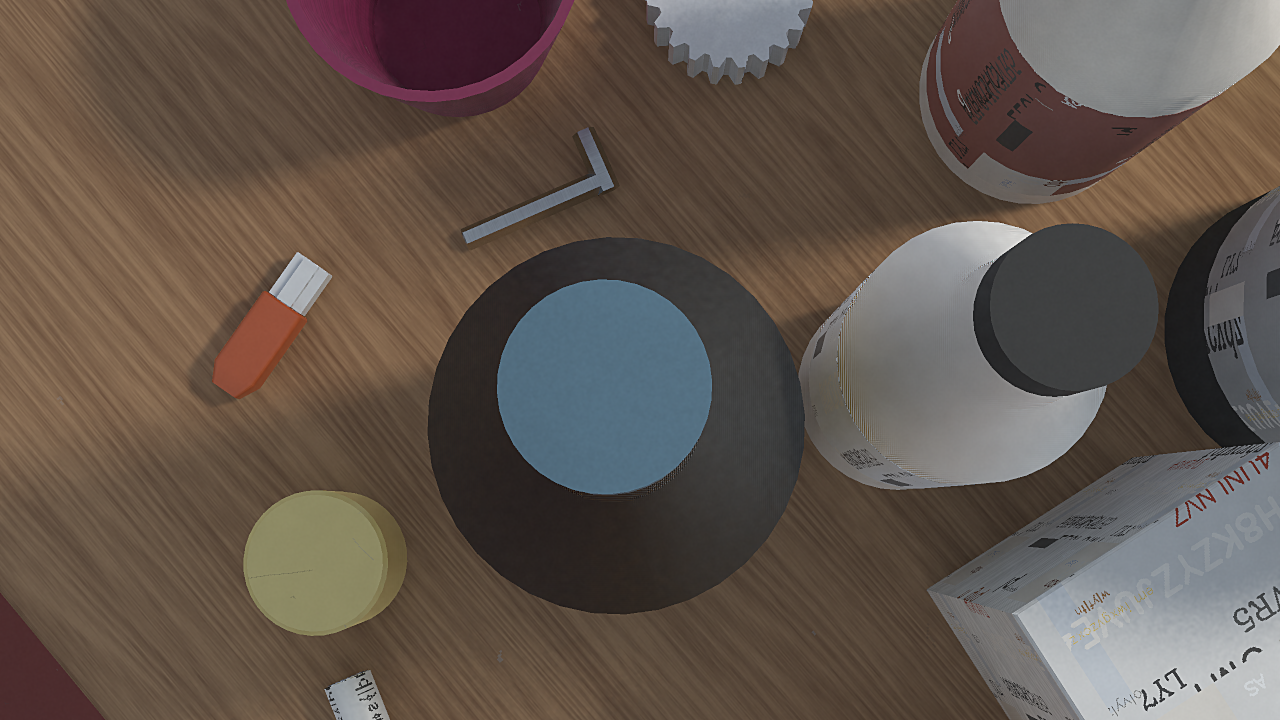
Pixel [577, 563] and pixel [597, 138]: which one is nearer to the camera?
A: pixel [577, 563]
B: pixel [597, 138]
A

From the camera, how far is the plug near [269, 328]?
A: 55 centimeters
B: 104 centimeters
A

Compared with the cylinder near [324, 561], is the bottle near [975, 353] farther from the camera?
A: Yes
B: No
B

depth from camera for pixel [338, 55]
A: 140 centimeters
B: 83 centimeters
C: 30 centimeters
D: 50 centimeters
D

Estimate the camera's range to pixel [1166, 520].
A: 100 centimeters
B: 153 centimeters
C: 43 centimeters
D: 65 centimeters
C

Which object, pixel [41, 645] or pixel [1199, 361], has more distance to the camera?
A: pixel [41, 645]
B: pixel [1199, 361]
A

